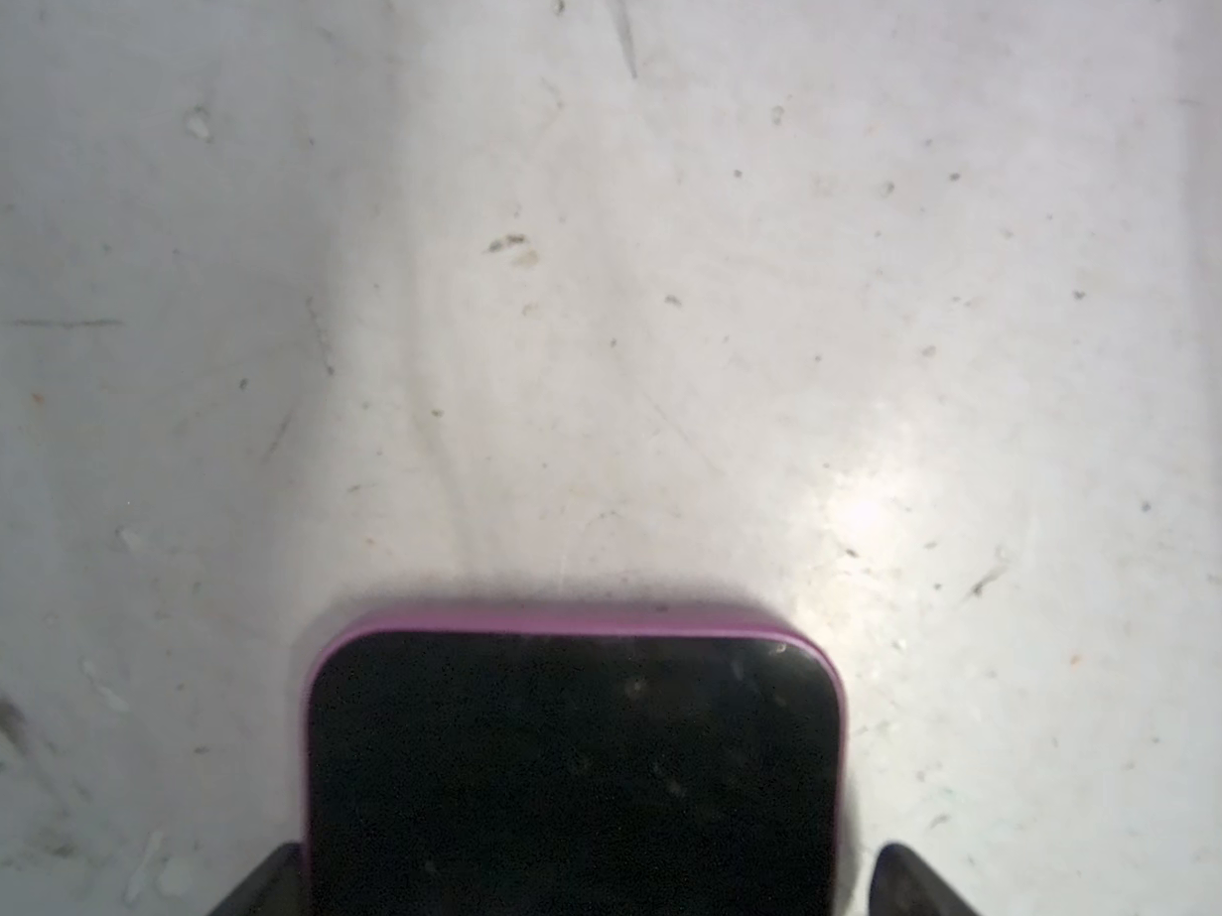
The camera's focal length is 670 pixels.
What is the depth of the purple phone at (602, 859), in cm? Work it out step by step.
Actual span ≈ 7.1 cm
Edge pixels: (308, 859), (835, 859)
Span in pixels = 835 - 308 = 527 px
Distance from the camera = focal length × actual span / span in pixels = 670 × 7.1 / 527 = 9.0 cm
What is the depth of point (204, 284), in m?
0.090
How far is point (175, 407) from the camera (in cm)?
9.1
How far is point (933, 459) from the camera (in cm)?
9.7
